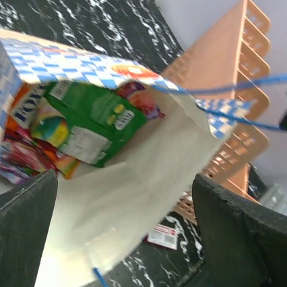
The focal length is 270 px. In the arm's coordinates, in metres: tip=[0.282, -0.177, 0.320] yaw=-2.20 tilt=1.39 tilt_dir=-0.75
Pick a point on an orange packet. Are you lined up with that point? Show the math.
Orange packet: pixel (26, 109)
Spot straight below the gripper: (6, 240)
Gap right in the picture ≈ -0.021 m (as if seen from straight overhead; perspective puts the point's pixel right of the landing spot)
Gap up in the picture ≈ 0.185 m
Picture right, in the arm's axes = (cos(yaw), sin(yaw)) = (cos(-2.20), sin(-2.20)) = (-0.589, -0.808)
Picture up, in the arm's axes = (-sin(yaw), cos(yaw)) = (0.808, -0.589)
Move = gap right · picture right + gap up · picture up = -0.021 · (-0.589, -0.808) + 0.185 · (0.808, -0.589) = (0.162, -0.092) m
Goal = tip + move = (0.282, -0.177) + (0.162, -0.092) = (0.444, -0.269) m
Distance to move = √(0.162² + (-0.092)²) = 0.186 m
Lined up (within 0.02 m)? 0.186 ≥ 0.02, so no
